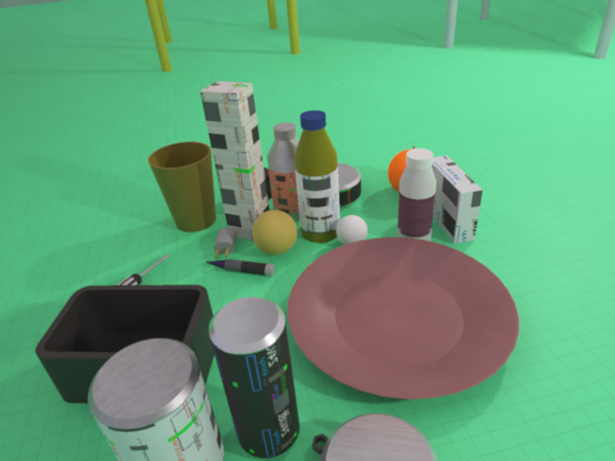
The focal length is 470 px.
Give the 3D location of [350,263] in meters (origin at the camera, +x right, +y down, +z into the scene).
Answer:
(0.051, 0.040, 0.557)

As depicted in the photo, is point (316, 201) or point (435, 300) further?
point (316, 201)

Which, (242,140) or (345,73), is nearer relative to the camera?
(242,140)

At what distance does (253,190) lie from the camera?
58.5 centimetres

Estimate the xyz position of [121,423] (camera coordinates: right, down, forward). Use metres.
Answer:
(-0.116, 0.121, 0.294)

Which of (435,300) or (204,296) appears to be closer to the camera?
(204,296)

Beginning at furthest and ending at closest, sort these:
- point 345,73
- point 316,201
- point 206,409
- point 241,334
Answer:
1. point 345,73
2. point 316,201
3. point 206,409
4. point 241,334

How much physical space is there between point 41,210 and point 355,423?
61.9 cm

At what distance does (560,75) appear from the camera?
1.082 metres

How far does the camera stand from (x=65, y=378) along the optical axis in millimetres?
417

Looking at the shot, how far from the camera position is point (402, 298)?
515 mm

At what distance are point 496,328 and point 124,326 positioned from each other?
1.248 feet

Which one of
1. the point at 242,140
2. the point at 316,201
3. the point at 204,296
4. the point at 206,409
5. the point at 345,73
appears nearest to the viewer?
the point at 206,409

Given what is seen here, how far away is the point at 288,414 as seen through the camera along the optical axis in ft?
1.184

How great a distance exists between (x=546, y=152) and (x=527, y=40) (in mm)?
742

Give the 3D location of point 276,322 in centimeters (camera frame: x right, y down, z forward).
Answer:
(-2.1, 6.2, 32.0)

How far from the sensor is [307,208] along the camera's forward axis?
591 millimetres

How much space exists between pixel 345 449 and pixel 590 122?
2.615 feet

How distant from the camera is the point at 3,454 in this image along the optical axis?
401 mm

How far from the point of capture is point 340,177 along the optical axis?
2.249ft

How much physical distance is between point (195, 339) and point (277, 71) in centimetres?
100.6

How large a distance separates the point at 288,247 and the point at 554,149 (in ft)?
1.659

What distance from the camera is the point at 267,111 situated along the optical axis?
1031 millimetres
